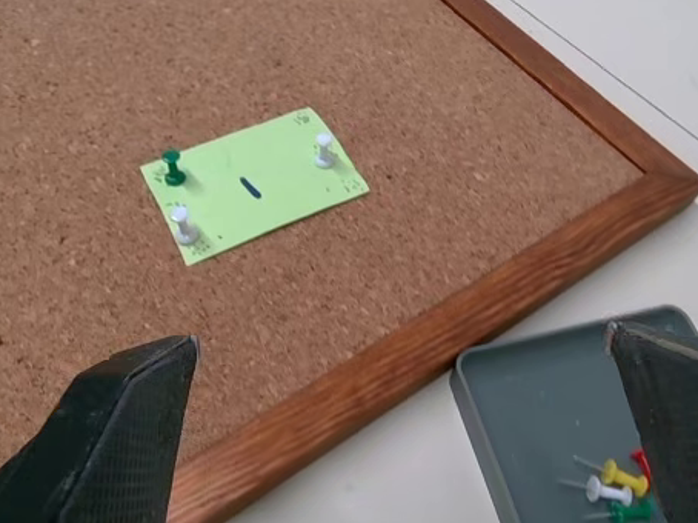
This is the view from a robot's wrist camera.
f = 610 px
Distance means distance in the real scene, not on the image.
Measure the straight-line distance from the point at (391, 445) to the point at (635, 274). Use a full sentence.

The Euclidean distance from the point at (391, 445) to the point at (635, 274) measures 0.121 meters.

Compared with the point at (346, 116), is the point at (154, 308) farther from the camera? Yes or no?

No.

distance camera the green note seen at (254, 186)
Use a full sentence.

Measured from the camera, the green note seen at (254, 186) is 0.234 meters away.

